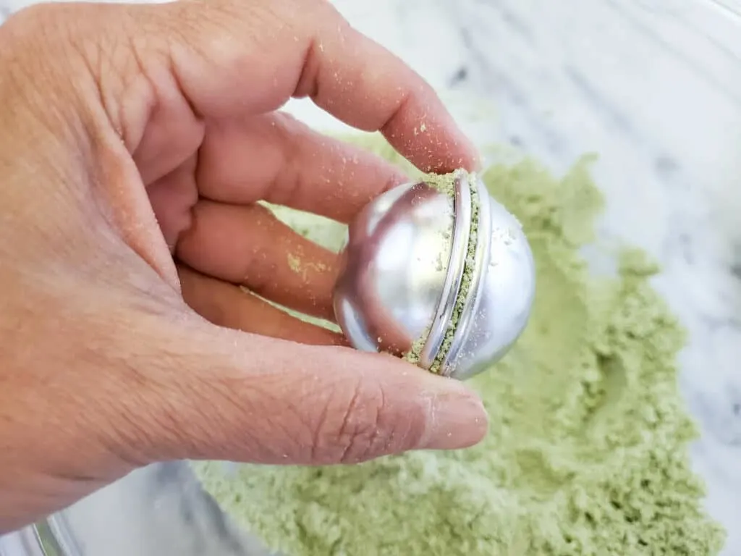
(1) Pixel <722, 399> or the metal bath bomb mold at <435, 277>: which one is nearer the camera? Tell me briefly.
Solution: The metal bath bomb mold at <435, 277>, it seems.
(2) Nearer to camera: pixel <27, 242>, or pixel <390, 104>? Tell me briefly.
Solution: Pixel <27, 242>, by the look of it.
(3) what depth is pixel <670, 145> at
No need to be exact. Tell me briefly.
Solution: Estimated at 33 cm.
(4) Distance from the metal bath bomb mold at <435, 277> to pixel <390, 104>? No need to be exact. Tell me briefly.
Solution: 5 cm
